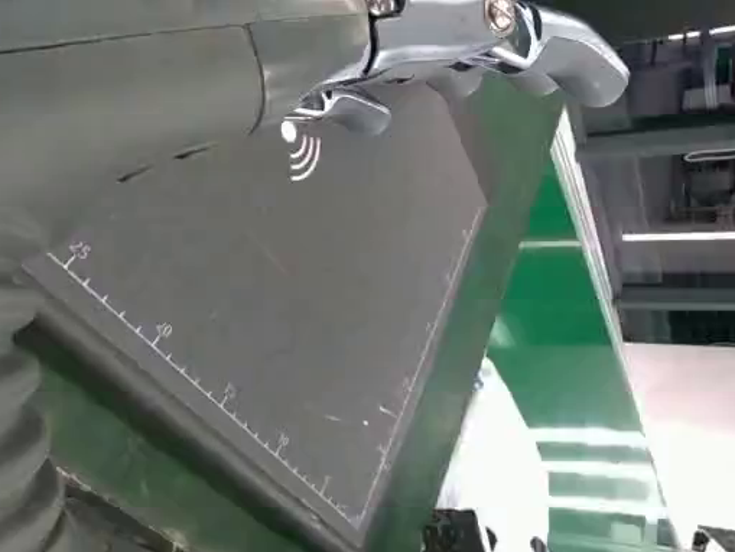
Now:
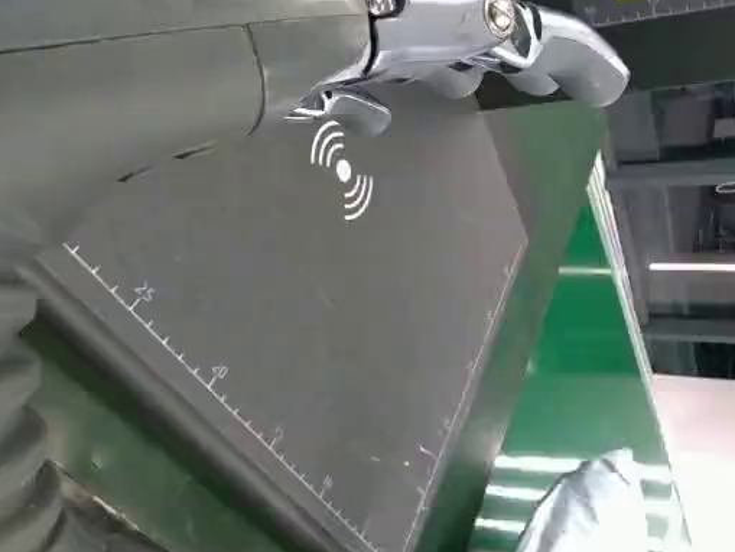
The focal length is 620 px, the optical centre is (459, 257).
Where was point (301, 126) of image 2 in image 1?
hidden
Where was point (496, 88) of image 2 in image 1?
hidden
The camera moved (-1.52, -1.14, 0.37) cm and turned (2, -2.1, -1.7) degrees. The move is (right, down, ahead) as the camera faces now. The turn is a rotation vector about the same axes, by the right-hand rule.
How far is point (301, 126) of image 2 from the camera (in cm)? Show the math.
Same point in image 1: hidden, so can't triangulate
Depth by eye ≈ 29.6 cm
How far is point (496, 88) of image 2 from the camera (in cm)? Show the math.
Same point in image 1: hidden, so can't triangulate
Depth by eye ≈ 44.1 cm
